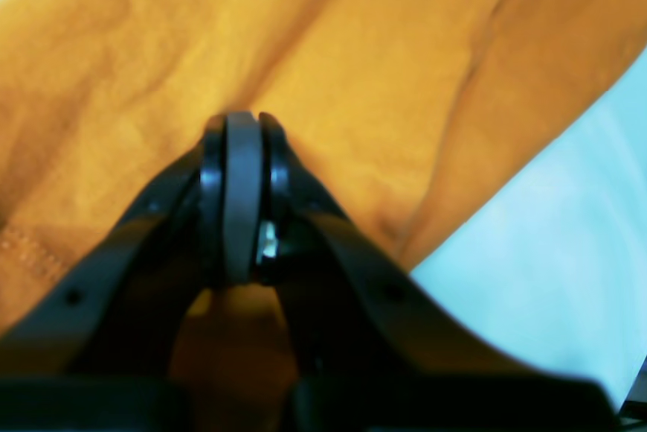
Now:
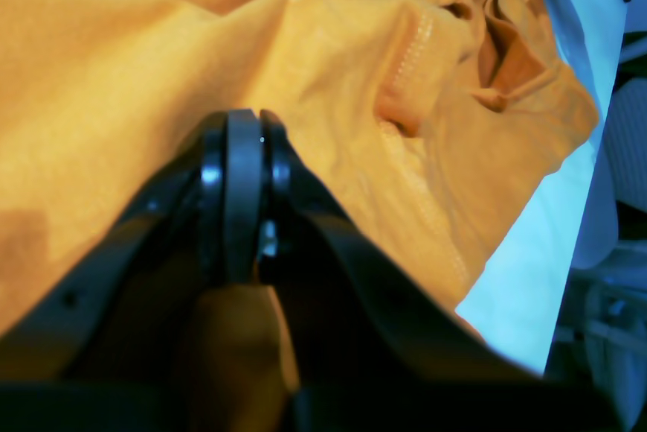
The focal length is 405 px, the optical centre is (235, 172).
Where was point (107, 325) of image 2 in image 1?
on the gripper
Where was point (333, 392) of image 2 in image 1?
on the gripper
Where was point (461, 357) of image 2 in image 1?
on the gripper
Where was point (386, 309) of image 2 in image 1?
on the gripper
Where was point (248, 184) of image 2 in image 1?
moved
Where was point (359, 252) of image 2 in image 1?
on the gripper
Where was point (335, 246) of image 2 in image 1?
on the gripper
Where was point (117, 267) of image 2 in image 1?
on the gripper
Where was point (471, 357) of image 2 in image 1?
on the gripper
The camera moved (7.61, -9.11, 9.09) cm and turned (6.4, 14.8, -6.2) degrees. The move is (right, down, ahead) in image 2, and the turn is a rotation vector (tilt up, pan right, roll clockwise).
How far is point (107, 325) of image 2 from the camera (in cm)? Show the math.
Match in image 1: it moves with the camera, so can't triangulate
Estimated depth ≈ 5.9 cm
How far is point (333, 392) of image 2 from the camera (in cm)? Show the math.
Match in image 1: it moves with the camera, so can't triangulate
Estimated depth ≈ 4.1 cm
